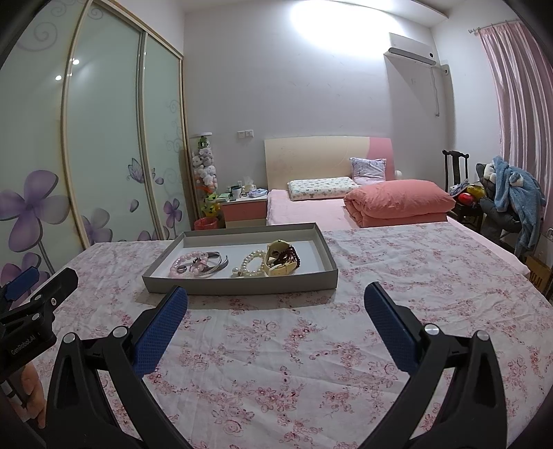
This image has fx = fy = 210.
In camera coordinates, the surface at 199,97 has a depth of 1.981 m.
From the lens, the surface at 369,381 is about 0.153 m away.
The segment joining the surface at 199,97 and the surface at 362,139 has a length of 1.867 m.
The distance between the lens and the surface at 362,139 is 2.085 m.
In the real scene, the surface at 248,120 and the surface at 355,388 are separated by 2.346 m, point to point.
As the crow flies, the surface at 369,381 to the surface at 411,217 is 1.221 m.
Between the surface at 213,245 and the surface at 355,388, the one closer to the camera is the surface at 355,388.
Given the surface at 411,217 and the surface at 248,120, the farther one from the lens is the surface at 248,120.
